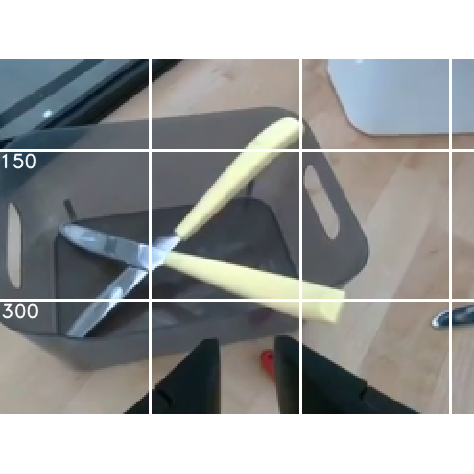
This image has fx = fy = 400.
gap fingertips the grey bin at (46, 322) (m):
0.184
